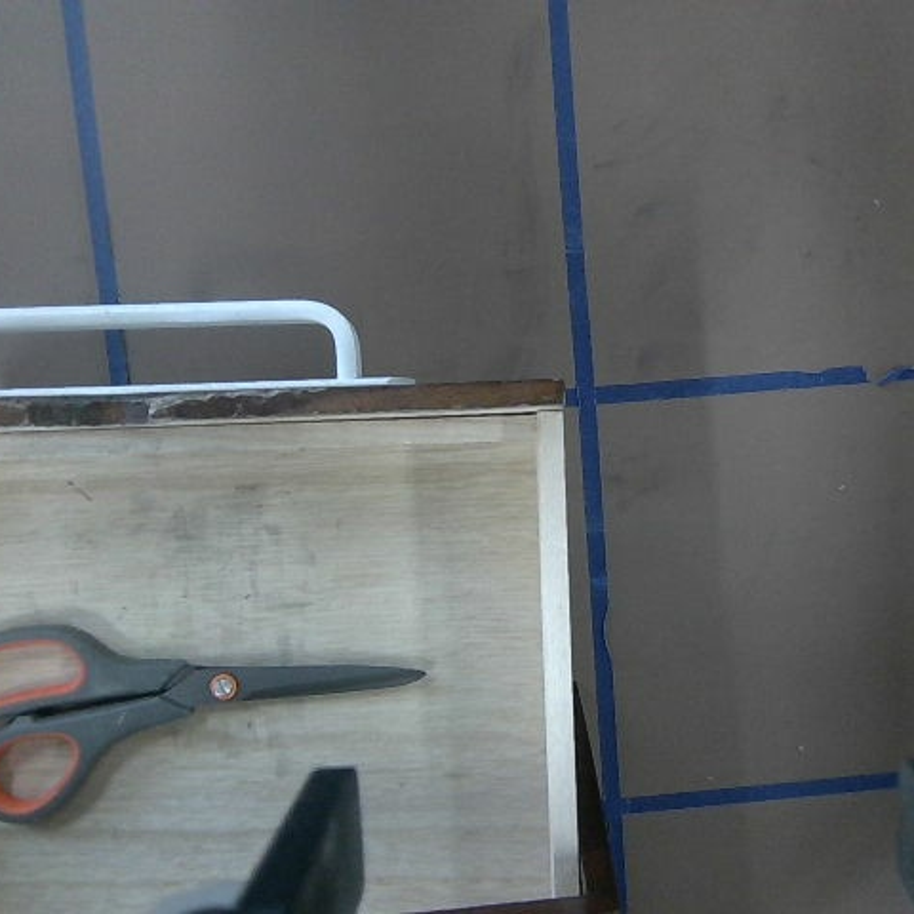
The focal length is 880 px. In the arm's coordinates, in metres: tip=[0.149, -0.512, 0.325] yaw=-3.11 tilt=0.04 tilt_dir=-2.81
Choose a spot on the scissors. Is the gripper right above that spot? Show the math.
Scissors: at (109, 695)
Spot straight below the gripper: (573, 578)
Offset right in the image ~ -0.187 m
Offset up in the image ~ -0.052 m
Image right, in the arm's axes = (cos(yaw), sin(yaw)) = (cos(-3.11), sin(-3.11)) = (-1.000, -0.032)
Image up, in the arm's axes = (-sin(yaw), cos(yaw)) = (0.032, -1.000)
Move = offset right * image right + offset up * image up = -0.187 * (-1.000, -0.032) + (-0.052) * (0.032, -1.000) = (0.185, 0.058) m
Goal = tip + move = (0.149, -0.512) + (0.185, 0.058) = (0.334, -0.454) m
Length of the move = sqrt(0.185**2 + 0.058**2) = 0.194 m
Lined up (within 0.02 m)? 0.194 >= 0.02, so no
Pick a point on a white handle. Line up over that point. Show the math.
White handle: at (42, 318)
Spot straight below the gripper: (573, 578)
Offset right in the image ~ -0.193 m
Offset up in the image ~ 0.098 m
Image right, in the arm's axes = (cos(yaw), sin(yaw)) = (cos(-3.11), sin(-3.11)) = (-1.000, -0.032)
Image up, in the arm's axes = (-sin(yaw), cos(yaw)) = (0.032, -1.000)
Move = offset right * image right + offset up * image up = -0.193 * (-1.000, -0.032) + 0.098 * (0.032, -1.000) = (0.196, -0.092) m
Goal = tip + move = (0.149, -0.512) + (0.196, -0.092) = (0.345, -0.604) m
Length of the move = sqrt(0.196**2 + (-0.092)**2) = 0.217 m
Lined up to begin with (within 0.02 m)? 0.217 >= 0.02, so no
